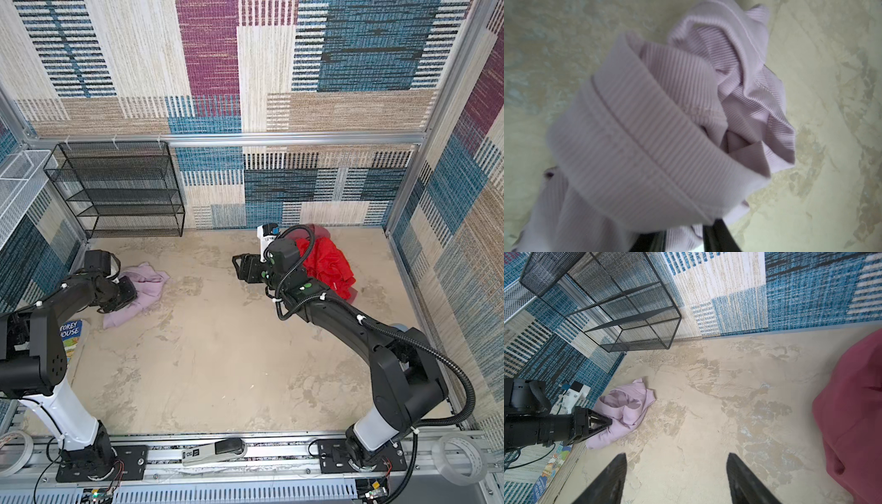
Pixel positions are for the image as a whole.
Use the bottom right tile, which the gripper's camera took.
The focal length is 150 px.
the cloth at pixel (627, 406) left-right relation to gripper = left
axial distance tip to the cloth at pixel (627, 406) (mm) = 289
